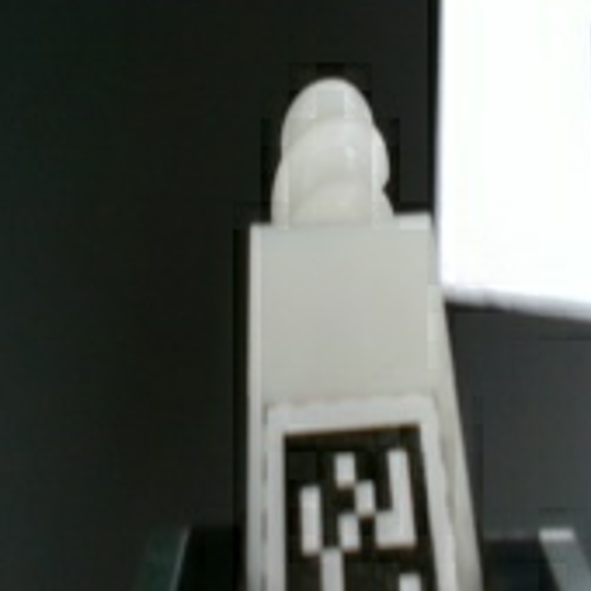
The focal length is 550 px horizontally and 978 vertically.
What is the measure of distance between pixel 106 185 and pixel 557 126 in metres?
0.15

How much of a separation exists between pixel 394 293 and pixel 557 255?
10.7 cm

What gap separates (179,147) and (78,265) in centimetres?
3.7

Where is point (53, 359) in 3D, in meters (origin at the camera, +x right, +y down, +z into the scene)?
(-0.072, 0.011, 0.167)

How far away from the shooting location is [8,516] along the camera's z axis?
16.0 centimetres

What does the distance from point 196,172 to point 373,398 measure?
10.9cm

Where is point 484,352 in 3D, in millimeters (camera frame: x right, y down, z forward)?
(58, 10, 166)

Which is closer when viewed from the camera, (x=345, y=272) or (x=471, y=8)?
(x=345, y=272)

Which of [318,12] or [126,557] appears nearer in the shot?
[126,557]

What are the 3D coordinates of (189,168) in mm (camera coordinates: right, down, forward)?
(-34, -23, 178)

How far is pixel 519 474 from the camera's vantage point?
6.30 inches

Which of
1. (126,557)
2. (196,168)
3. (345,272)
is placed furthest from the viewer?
(196,168)

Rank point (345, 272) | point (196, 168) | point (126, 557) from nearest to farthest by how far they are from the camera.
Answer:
point (345, 272), point (126, 557), point (196, 168)

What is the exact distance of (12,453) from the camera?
0.16m

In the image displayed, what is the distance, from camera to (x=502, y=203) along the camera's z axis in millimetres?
174

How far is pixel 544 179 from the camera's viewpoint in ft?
0.58

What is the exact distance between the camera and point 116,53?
185 mm

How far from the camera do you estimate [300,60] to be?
184 millimetres

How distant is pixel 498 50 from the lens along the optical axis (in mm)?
184

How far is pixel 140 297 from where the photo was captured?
0.17 m

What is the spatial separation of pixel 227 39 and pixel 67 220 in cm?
6.1

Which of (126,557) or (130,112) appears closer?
(126,557)

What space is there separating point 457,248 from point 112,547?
11.4 centimetres
